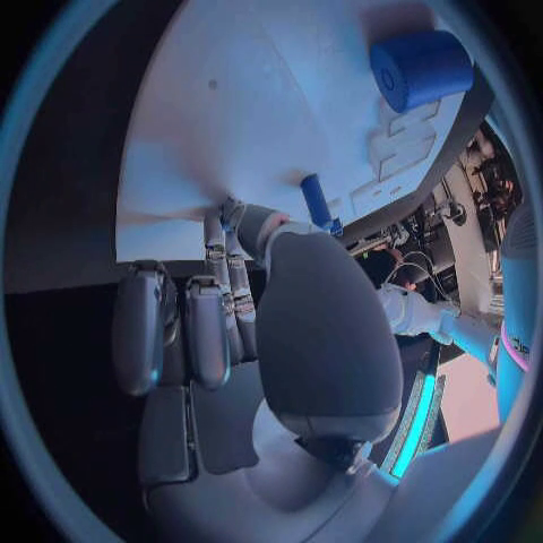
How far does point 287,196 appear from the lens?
15.0 centimetres

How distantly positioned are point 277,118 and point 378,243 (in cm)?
175.9

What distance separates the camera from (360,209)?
0.25 meters

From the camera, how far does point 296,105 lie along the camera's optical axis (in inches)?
2.66

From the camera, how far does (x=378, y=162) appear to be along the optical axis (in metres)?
0.10

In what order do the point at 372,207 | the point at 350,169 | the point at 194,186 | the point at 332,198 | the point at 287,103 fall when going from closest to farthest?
the point at 287,103
the point at 194,186
the point at 350,169
the point at 332,198
the point at 372,207

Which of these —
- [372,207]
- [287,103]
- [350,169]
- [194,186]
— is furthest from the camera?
[372,207]

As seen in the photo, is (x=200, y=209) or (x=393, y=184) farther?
(x=393, y=184)

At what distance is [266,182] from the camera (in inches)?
4.81

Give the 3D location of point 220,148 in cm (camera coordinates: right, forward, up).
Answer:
(-3.0, 8.0, 6.0)

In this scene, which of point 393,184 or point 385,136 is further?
point 393,184

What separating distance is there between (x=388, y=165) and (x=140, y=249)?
10.47 inches

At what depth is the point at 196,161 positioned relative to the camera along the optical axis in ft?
0.26

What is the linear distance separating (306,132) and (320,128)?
1.1 centimetres

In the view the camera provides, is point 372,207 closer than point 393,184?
No

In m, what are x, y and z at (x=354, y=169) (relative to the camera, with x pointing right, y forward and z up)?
(0.094, 0.137, 0.088)

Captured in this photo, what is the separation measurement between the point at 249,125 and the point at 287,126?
0.03 m

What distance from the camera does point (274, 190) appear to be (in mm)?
136

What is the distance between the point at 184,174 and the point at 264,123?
0.06m

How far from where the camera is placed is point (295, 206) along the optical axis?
0.17 m

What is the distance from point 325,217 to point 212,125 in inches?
3.64

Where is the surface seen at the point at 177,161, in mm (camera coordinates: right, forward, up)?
(-56, 74, 53)

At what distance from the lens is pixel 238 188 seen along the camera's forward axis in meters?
0.12
